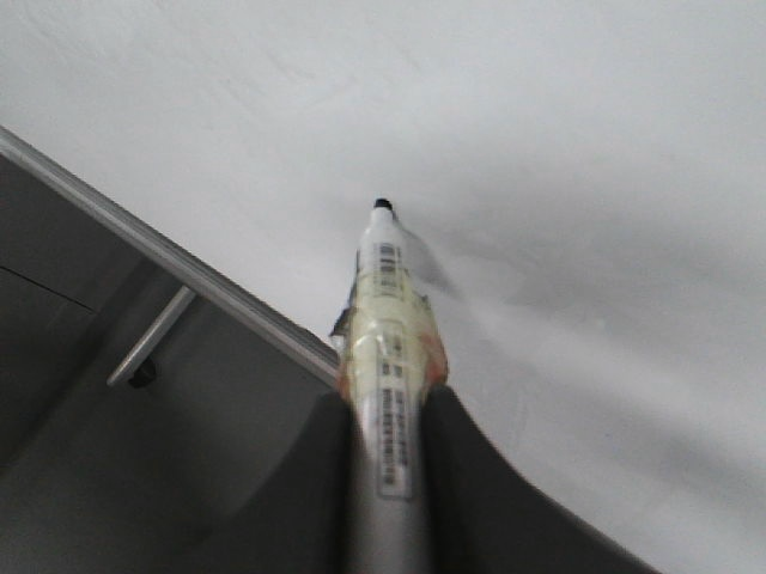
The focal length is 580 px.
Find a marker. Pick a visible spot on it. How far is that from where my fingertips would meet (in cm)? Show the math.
Where the fingertips would meet: pixel (391, 433), depth ≈ 11.7 cm
Marker: pixel (387, 341), depth ≈ 12.0 cm
Forward = object depth - fingertip depth = 12.0 - 11.7 = 0.3 cm
Right of the fingertips ≈ -0.1 cm
Down from the fingertips ≈ -1.8 cm
Distance = √(forward² + right² + down²) = √(0.3² + (-0.1)² + (-1.8)²) = 1.8 cm
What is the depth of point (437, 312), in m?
0.192
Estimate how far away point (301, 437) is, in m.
0.094
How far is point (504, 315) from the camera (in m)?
0.174
